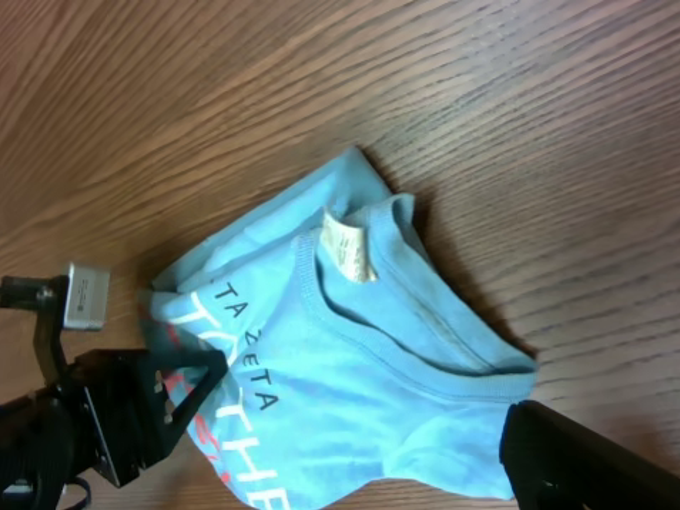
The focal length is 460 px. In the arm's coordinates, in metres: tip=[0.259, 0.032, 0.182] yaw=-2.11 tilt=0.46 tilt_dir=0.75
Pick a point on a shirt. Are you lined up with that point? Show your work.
Shirt: at (377, 342)
Going straight down, the gripper lands at: (435, 225)
Error right in the picture: about -0.021 m
Error up in the picture: about -0.063 m
Picture right, in the arm's axes = (cos(yaw), sin(yaw)) = (cos(-2.11), sin(-2.11)) = (-0.513, -0.858)
Picture up, in the arm's axes = (-sin(yaw), cos(yaw)) = (0.858, -0.513)
Move = error right * picture right + error up * picture up = -0.021 * (-0.513, -0.858) + (-0.063) * (0.858, -0.513) = (-0.043, 0.050) m
Goal = tip + move = (0.259, 0.032) + (-0.043, 0.050) = (0.216, 0.082) m
Length of the move = sqrt((-0.043)^2 + 0.050^2) = 0.066 m
Lined up (within 0.02 m)? 0.066 >= 0.02, so no
